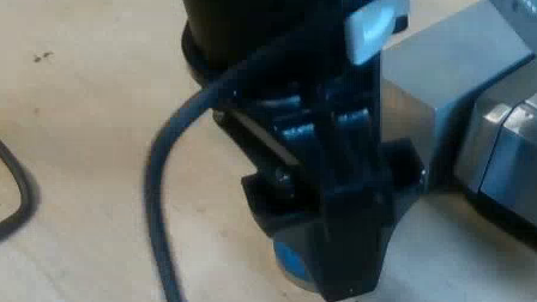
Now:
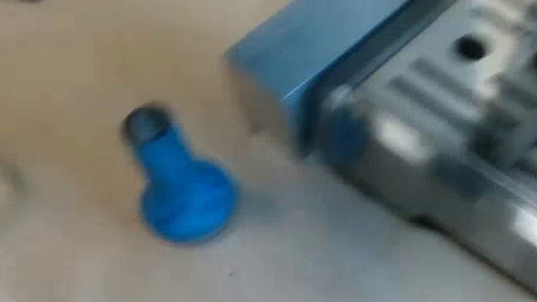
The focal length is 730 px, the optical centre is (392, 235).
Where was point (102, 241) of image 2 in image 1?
[185, 264]
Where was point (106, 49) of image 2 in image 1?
[186, 73]
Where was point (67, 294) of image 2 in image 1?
out of view
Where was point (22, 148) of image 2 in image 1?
[84, 158]
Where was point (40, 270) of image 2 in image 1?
[104, 290]
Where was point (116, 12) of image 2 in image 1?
hidden
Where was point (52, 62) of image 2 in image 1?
[122, 79]
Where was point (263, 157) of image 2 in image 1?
hidden
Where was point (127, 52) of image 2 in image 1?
hidden
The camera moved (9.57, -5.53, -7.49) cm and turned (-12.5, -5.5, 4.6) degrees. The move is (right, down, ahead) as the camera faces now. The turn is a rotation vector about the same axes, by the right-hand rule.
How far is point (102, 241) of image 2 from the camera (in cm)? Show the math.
Match in image 1: (185, 264)
Lens distortion: small
With the camera's turn undone = (185, 264) rotated by (12.5, 5.5, -4.6) degrees = (254, 118)
Parallax in x = 254 - 102 = 152 px
Pixels from centre = 254 - 392 = -138 px
Depth = (focal length * move right - pixels from centre * move ahead) / parallax = (730 * 9.57 - (-138) * (-7.49)) / 152 = (6986.1 - 1033.62) / 152 = 5952.48 / 152 = 39.2 cm
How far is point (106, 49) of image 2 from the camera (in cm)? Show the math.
Match in image 1: (186, 73)
Lens distortion: small
With the camera's turn undone = (186, 73) rotated by (12.5, 5.5, -4.6) degrees = (228, -83)
Parallax in y = -83 - 49 = -132 px
Pixels from centre = -83 - 235 = -318 px
Depth = (focal length * move down - pixels from centre * move ahead) / parallax = (730 * (-5.53) - (-318) * (-7.49)) / (-132) = (-4036.9 - 2381.82) / (-132) = -6418.72 / (-132) = 48.6 cm
